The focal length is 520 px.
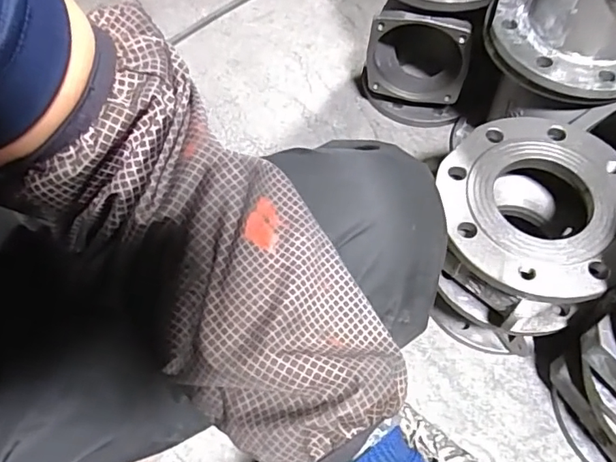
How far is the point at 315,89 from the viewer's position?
912mm

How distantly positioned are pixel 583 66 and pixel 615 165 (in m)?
0.116

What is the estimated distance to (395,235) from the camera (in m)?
0.280

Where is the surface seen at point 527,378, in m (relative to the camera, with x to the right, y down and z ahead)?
(0.281, 0.189, 0.644)

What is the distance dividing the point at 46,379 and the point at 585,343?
0.473 m

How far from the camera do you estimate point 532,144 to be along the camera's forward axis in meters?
0.537

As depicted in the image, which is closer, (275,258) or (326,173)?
(275,258)

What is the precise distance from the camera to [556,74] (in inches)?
21.49

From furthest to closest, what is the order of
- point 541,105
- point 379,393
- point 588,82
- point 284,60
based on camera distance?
point 284,60, point 541,105, point 588,82, point 379,393

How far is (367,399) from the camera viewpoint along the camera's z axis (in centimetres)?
21.0

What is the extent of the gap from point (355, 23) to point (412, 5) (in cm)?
34.0

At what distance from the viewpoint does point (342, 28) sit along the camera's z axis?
98.1cm

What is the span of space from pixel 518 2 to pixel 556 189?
22.8cm

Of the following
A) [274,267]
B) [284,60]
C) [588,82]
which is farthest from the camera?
[284,60]

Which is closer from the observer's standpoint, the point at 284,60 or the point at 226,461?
the point at 226,461

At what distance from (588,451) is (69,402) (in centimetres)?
55.8

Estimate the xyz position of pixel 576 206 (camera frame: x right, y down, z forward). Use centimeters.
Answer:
(30.8, -2.8, 57.4)

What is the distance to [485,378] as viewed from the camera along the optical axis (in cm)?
64.9

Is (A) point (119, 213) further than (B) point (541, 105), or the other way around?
(B) point (541, 105)

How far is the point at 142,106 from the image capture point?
0.209m

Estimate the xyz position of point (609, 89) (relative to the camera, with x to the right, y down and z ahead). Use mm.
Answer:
(322, -151, 533)

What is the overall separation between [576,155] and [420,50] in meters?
0.443

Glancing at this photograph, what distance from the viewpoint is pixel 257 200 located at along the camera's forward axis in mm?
250
